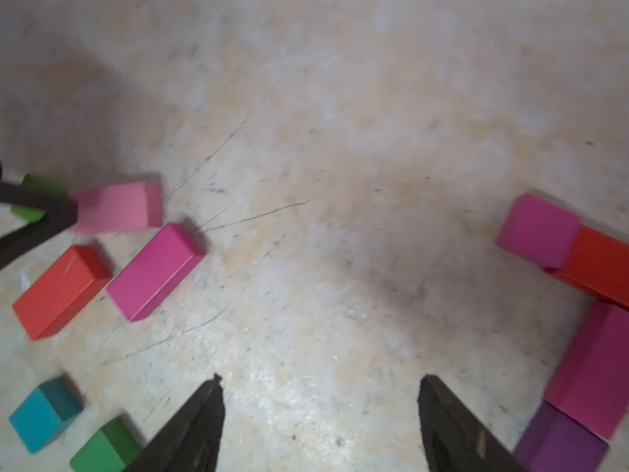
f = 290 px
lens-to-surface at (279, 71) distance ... 8.2 in.
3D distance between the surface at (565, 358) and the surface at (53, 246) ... 13.9 in.
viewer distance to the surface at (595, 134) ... 7.0 in.
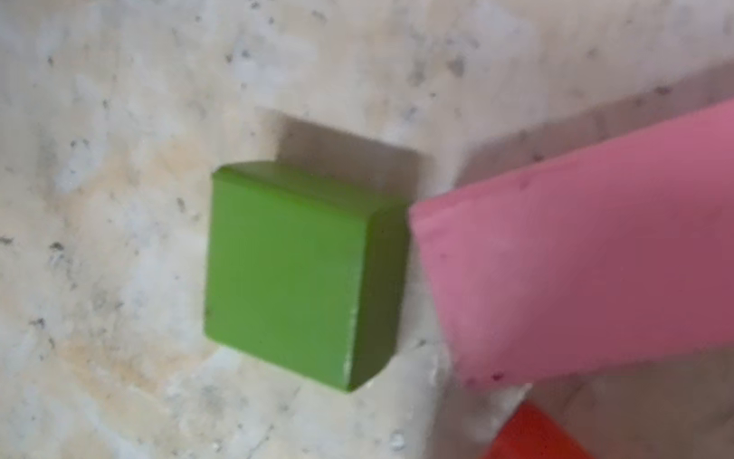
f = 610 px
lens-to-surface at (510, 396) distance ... 4.1 in.
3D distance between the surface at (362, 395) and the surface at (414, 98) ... 2.1 in.
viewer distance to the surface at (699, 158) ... 2.7 in.
